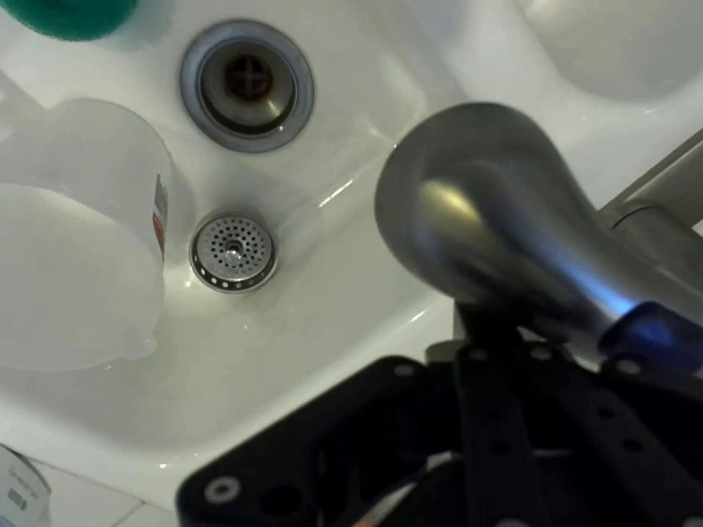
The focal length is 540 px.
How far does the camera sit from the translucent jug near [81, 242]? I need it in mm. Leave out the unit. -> 364
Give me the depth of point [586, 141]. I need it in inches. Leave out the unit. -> 13.8
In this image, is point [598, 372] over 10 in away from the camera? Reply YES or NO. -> NO
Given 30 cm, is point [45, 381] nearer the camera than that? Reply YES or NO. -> NO
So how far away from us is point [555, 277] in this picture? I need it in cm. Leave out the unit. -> 13.9
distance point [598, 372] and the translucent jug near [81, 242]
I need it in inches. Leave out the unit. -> 13.4
